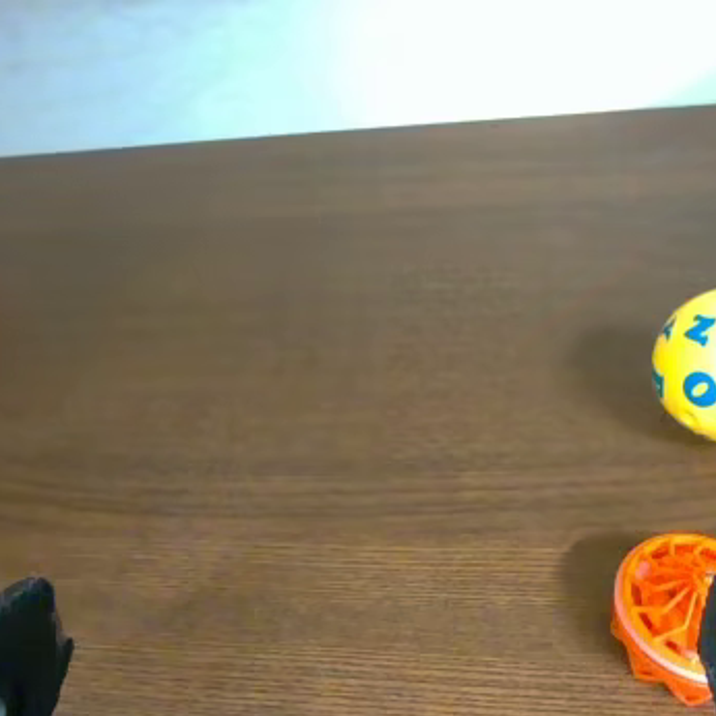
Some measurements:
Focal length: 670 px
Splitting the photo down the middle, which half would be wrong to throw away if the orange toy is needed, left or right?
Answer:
right
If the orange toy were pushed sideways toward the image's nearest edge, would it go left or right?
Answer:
right
